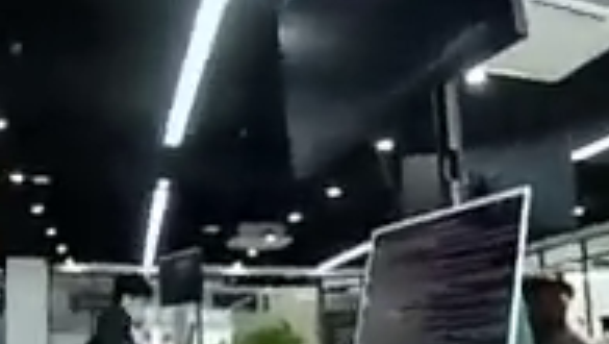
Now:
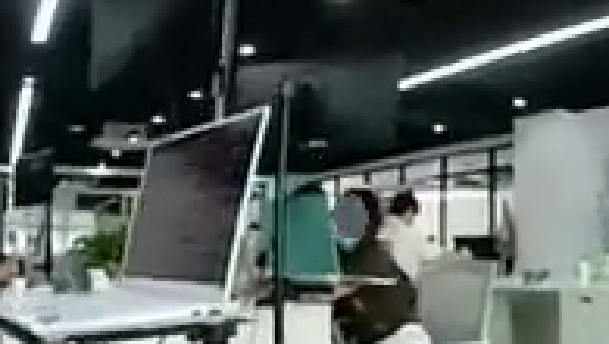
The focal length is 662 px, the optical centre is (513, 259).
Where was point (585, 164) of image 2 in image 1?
out of view
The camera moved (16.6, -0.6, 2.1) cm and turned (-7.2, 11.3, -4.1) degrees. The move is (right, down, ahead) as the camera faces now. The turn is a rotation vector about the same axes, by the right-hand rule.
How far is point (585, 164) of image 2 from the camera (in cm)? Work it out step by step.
Match in image 1: out of view, so can't triangulate
Depth ≈ 572.5 cm
